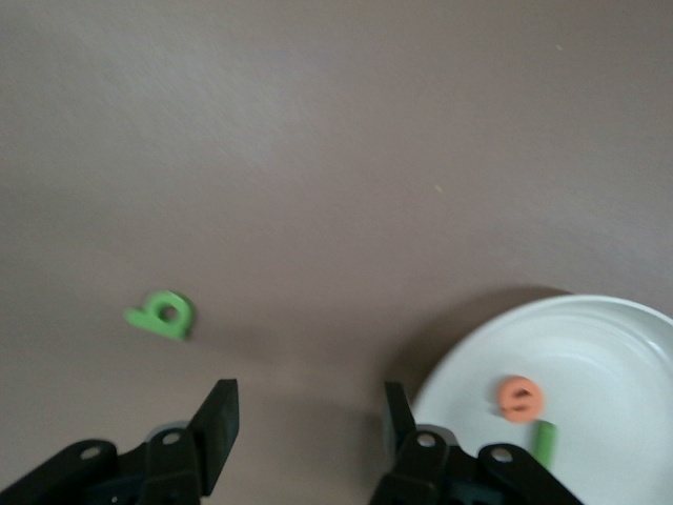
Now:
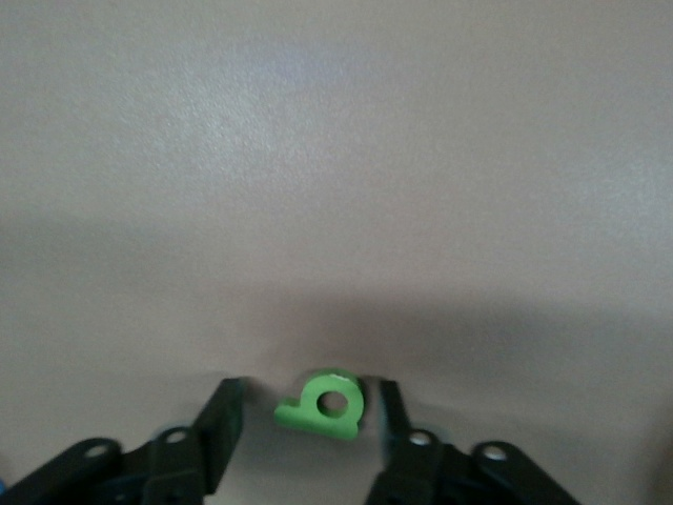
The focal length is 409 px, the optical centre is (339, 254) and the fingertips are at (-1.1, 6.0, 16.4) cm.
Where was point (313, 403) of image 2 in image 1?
[154, 310]
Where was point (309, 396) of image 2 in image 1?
[152, 305]
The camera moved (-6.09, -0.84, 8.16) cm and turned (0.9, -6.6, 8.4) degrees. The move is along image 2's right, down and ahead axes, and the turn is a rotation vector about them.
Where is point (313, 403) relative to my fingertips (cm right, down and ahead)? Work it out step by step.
In image 1: (154, 310)
Lens distortion: small
With the camera's turn undone = (154, 310) rotated by (-0.9, 6.6, -8.4) degrees = (218, 336)
Disparity in x = 218 - 313 = -95 px
Pixels from centre = 218 - 339 = -121 px
Depth = (focal length × move right - pixels from centre × move ahead) / disparity = (409 × (-6.09) - (-121) × 8.16) / (-95) = (-2490.81 - (-987.36)) / (-95) = -1503.45 / (-95) = 15.8 cm
Right of the camera = (x - centre x) × depth / focal length = (313 - 339) × 15.8 / 409 = -1.0 cm
Down from the camera = (y - centre y) × depth / focal length = (403 - 254) × 15.8 / 409 = 5.8 cm
Offset = (right, down, depth) - fingertips = (-1.0, 5.8, 15.8) - (-1.1, 6.0, 16.4) = (0.1, -0.2, -0.6) cm
Between the fingers? yes
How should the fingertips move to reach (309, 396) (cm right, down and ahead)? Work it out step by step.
In image 1: (152, 305)
Lens distortion: small
With the camera's turn undone = (152, 305) rotated by (-0.9, 6.6, -8.4) degrees = (215, 332)
Disparity in x = 215 - 309 = -94 px
Pixels from centre = 215 - 339 = -124 px
Depth = (focal length × move right - pixels from centre × move ahead) / disparity = (409 × (-6.09) - (-124) × 8.16) / (-94) = (-2490.81 - (-1011.84)) / (-94) = -1478.97 / (-94) = 15.7 cm
Right of the camera = (x - centre x) × depth / focal length = (309 - 339) × 15.7 / 409 = -1.2 cm
Down from the camera = (y - centre y) × depth / focal length = (396 - 254) × 15.7 / 409 = 5.5 cm
Offset = (right, down, depth) - fingertips = (-1.2, 5.5, 15.7) - (-1.1, 6.0, 16.4) = (-0.1, -0.5, -0.7) cm
Between the fingers? yes
